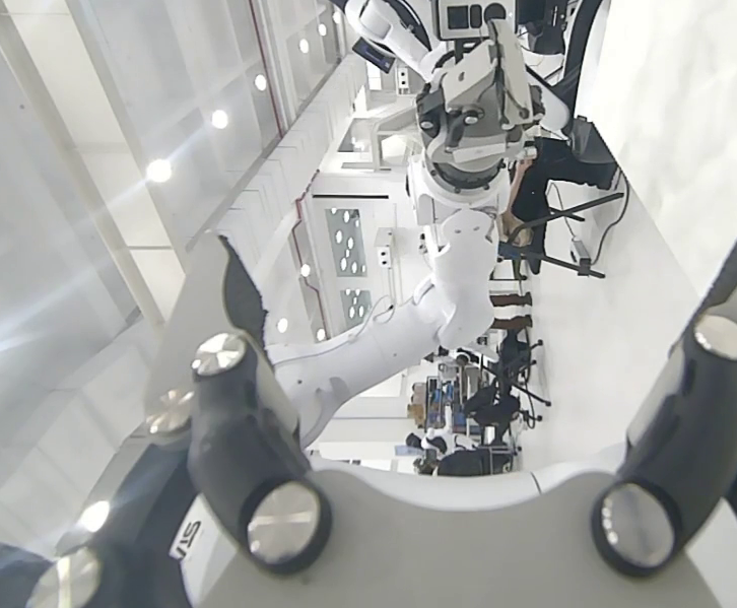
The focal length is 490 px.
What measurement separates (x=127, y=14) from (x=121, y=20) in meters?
0.099

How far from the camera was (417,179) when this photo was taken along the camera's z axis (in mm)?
409

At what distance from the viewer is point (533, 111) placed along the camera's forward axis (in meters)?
0.260

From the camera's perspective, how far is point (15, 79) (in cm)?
359.5

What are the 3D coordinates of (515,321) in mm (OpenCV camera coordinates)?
(1584, 149, 4645)

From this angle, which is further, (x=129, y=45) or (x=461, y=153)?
(x=129, y=45)

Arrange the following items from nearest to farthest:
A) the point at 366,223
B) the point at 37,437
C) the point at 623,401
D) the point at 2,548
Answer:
1. the point at 2,548
2. the point at 623,401
3. the point at 37,437
4. the point at 366,223

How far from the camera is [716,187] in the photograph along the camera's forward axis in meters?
0.277

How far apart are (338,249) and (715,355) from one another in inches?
238.83

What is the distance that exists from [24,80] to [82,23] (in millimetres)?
565

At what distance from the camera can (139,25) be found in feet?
13.391

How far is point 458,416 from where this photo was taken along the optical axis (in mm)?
4759

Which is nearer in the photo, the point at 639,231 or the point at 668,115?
the point at 668,115

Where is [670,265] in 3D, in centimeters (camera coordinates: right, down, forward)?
(125.3, -15.0, 165.8)

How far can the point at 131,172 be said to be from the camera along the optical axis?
13.688 feet

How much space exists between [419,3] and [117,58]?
3.523 m

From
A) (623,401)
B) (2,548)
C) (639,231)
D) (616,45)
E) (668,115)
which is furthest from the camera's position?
(623,401)

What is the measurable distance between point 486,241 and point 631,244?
6.542ft

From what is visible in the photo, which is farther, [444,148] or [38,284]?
[38,284]

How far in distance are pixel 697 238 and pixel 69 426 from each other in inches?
213.48

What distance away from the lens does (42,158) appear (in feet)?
12.817

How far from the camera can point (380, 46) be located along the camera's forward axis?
5.039 feet

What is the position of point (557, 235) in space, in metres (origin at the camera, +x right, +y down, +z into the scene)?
(1.532, -0.543, 3.358)
